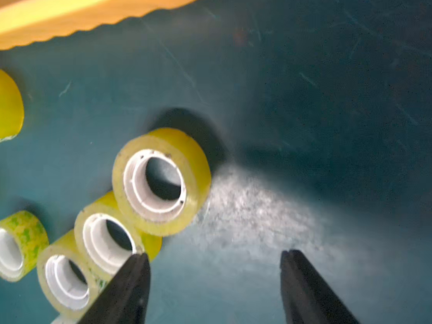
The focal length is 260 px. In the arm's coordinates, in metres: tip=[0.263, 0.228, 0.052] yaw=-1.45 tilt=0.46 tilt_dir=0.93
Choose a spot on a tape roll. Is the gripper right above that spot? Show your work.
Tape roll: at (161, 181)
Going straight down, the gripper lands at: (236, 221)
Error right in the picture ≈ -0.043 m
Error up in the picture ≈ 0.015 m
Picture right, in the arm's axes = (cos(yaw), sin(yaw)) = (cos(-1.45), sin(-1.45)) = (0.121, -0.993)
Picture up, in the arm's axes = (-sin(yaw), cos(yaw)) = (0.993, 0.121)
Move = error right × picture right + error up × picture up = -0.043 × (0.121, -0.993) + 0.015 × (0.993, 0.121) = (0.010, 0.045) m
New position = tip + move = (0.263, 0.228) + (0.010, 0.045) = (0.273, 0.273) m
Length of the move = √(0.010² + 0.045²) = 0.046 m
Lined up (within 0.02 m)? 0.046 ≥ 0.02, so no
